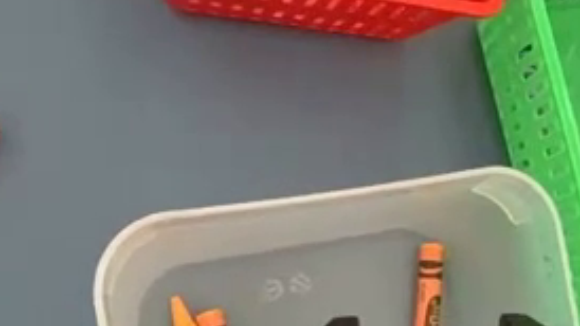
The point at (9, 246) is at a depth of 22.3 cm.
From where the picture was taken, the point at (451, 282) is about 24.5 cm away.
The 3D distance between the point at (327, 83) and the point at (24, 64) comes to 10.2 cm.
